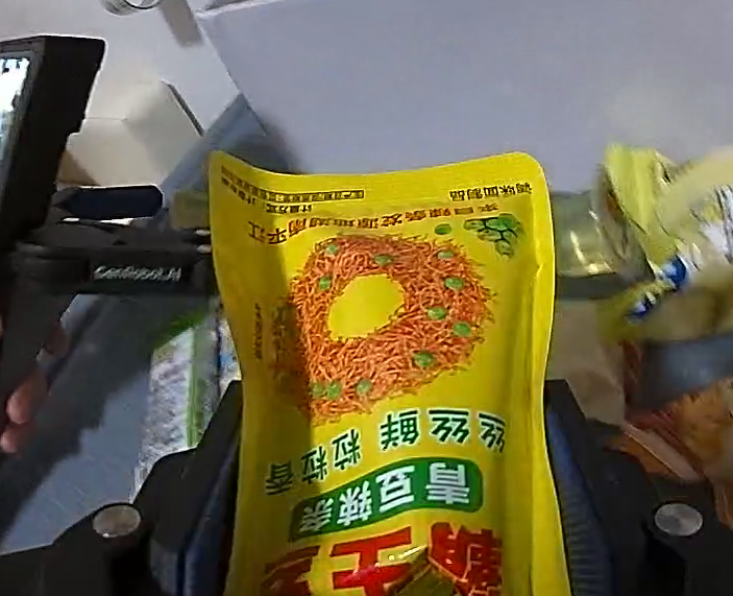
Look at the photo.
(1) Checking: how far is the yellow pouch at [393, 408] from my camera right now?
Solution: approximately 4.4 in
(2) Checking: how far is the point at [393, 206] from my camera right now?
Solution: approximately 5.7 in
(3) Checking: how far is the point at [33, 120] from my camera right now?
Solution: approximately 8.4 in
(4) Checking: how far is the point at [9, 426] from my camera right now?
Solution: approximately 10.4 in
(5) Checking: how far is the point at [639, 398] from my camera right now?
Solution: approximately 8.2 in
